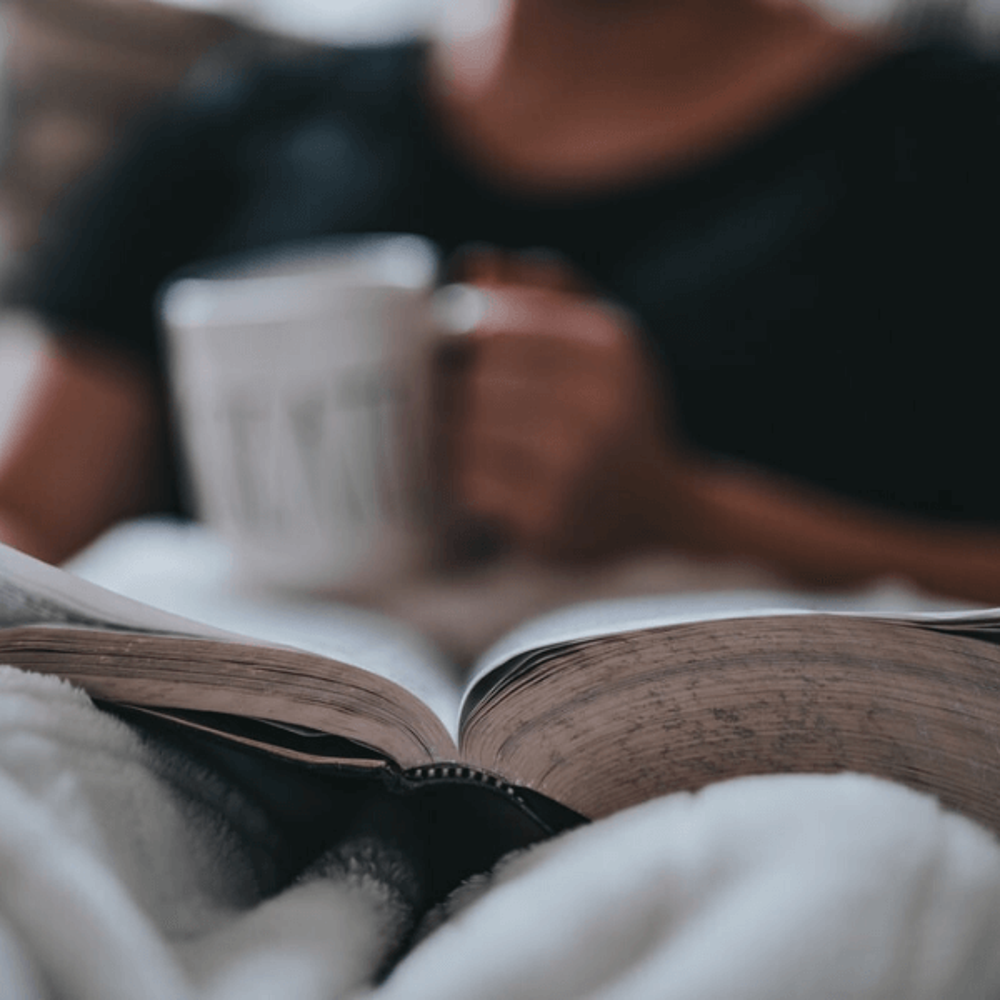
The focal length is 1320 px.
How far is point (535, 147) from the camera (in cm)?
60.9
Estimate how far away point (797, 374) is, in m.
0.56
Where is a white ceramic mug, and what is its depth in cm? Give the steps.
Position in the image: (309, 405)
Endpoints: (302, 249), (319, 585)
Apparent size = √((319 - 302)² + (585 - 249)²) = 336 px
Physical size ≈ 11.0 cm
Distance = focal length × physical size / apparent size = 1320 × 11.0 / 336 = 43.2 cm
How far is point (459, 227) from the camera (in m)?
0.63
